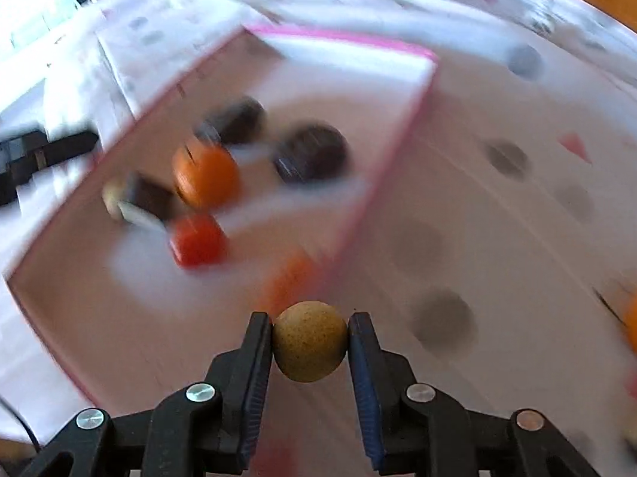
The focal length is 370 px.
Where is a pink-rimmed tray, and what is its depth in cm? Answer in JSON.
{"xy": [365, 199], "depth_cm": 17.8}
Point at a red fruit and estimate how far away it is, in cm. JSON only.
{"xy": [198, 240], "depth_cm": 18.1}
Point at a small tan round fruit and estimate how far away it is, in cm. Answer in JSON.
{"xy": [311, 342], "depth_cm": 10.9}
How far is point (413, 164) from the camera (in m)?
0.217
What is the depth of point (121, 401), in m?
0.161
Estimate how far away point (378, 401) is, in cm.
7.5
